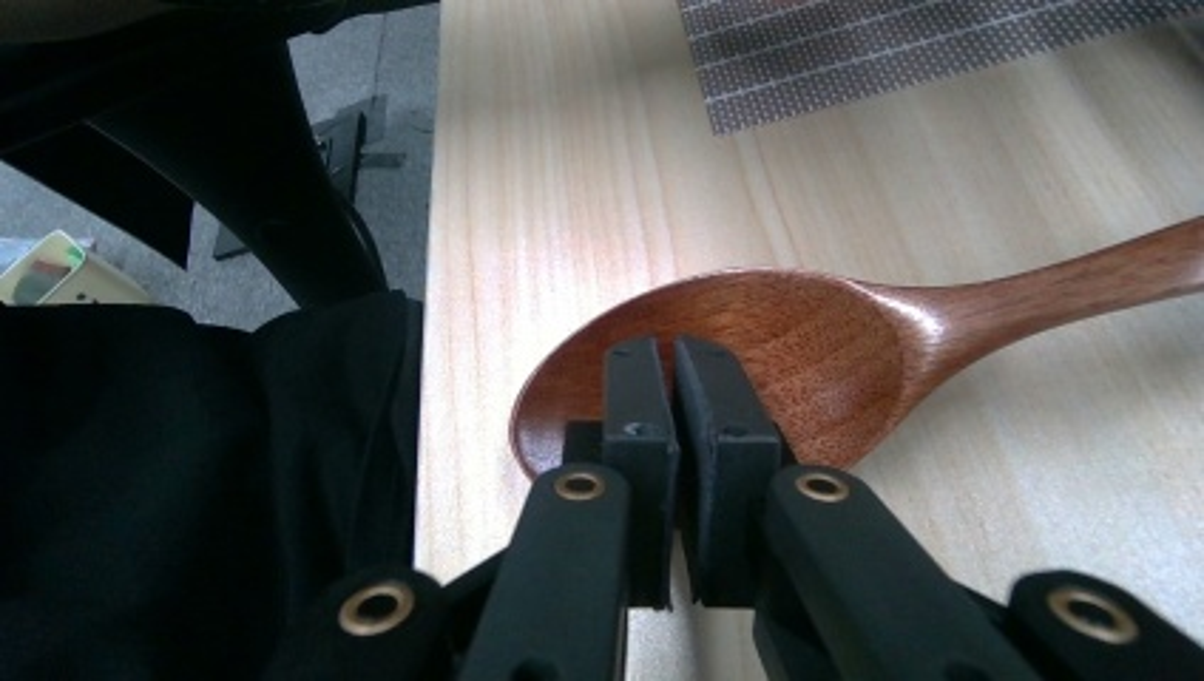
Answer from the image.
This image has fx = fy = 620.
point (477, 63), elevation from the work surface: 0 mm.
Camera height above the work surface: 112 mm.
